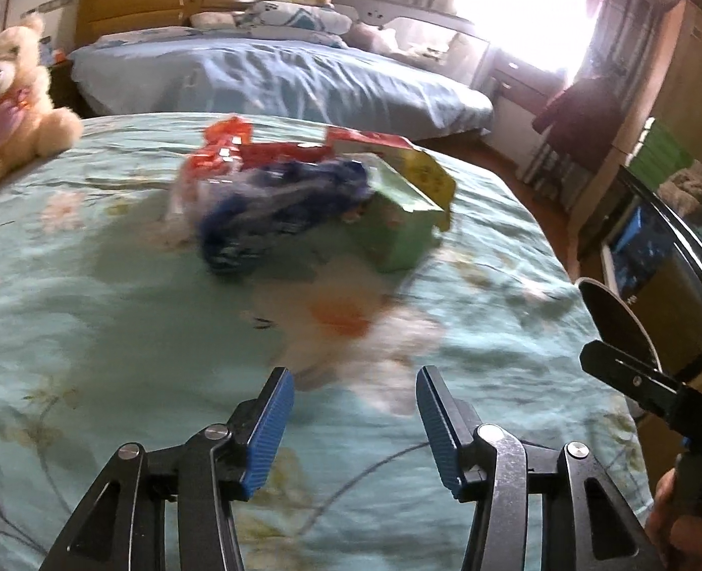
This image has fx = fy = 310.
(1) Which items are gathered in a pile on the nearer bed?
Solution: Crumpled wrappers, packets and a box
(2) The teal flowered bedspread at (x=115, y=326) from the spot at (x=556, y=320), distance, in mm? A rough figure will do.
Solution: It's about 315 mm.
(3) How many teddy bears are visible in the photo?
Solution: One
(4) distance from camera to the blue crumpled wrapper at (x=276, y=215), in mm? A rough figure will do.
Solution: 150 mm from the camera.
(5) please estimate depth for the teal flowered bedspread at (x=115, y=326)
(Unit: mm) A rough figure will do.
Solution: It's about 128 mm away.
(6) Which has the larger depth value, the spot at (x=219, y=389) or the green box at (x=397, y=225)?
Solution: That's the green box at (x=397, y=225).
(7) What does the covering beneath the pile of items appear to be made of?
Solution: It appears to be made of fabric.
